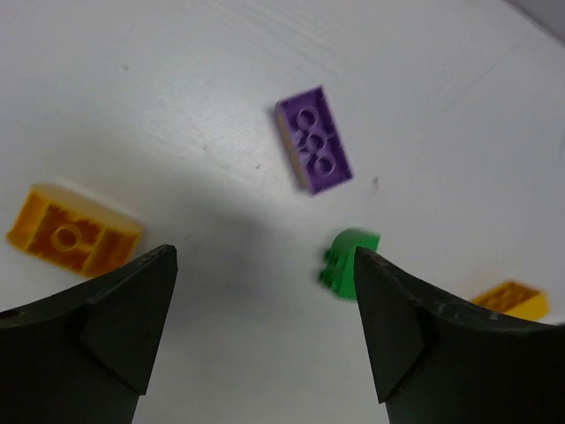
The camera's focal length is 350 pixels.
(1) Viewing the camera frame correctly, on which side of the gripper is the green lego at pixel (336, 276), left or right?
Solution: Right.
(2) Ranked by vertical place in the image, with rank 1 nearest the top edge, which of the green lego at pixel (336, 276) or the purple lego at pixel (306, 124) has the higher-numbered rank?
Solution: The green lego.
(3) If detections are sorted by top-left-origin y in descending order, which comes first, the green lego at pixel (336, 276) or the purple lego at pixel (306, 124)?
Solution: The green lego.
